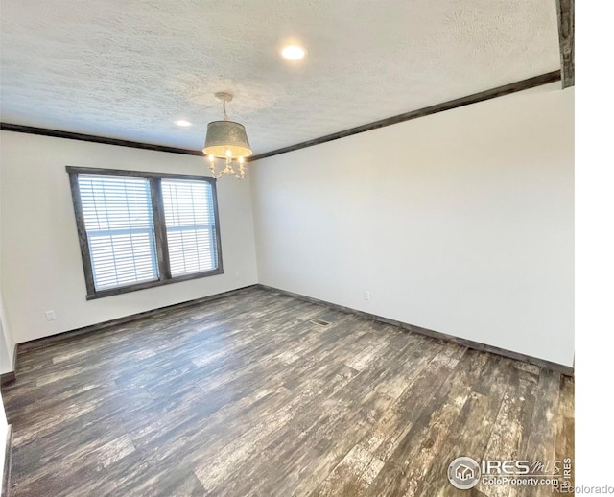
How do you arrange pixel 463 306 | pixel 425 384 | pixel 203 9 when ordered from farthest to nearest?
pixel 463 306 > pixel 425 384 > pixel 203 9

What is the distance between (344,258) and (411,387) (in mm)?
2024

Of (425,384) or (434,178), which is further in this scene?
(434,178)

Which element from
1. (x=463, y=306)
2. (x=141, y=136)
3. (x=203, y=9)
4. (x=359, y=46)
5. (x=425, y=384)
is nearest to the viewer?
(x=203, y=9)

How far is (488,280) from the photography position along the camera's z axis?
280 centimetres

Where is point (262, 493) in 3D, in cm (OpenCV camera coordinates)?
(-25, 135, 153)

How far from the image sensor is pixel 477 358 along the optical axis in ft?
9.14

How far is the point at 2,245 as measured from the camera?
10.2 feet

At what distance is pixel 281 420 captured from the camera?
2055 mm

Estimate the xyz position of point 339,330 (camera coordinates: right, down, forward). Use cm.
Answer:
(41, 105, 356)

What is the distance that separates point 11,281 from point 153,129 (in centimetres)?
240

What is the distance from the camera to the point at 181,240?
463cm

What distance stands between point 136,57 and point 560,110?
328 cm

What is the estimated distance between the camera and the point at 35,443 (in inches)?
75.2

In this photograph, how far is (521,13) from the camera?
1590 millimetres

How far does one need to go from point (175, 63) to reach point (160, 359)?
110 inches

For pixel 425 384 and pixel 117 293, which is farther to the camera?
pixel 117 293

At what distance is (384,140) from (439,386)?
2.72 m

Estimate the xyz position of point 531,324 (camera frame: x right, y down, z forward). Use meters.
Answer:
(2.10, 0.72, 2.60)

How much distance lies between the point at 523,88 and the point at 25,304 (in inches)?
224

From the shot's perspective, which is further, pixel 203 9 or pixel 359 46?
pixel 359 46

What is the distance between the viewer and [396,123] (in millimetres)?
3260

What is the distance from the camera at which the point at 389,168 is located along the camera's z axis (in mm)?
3400
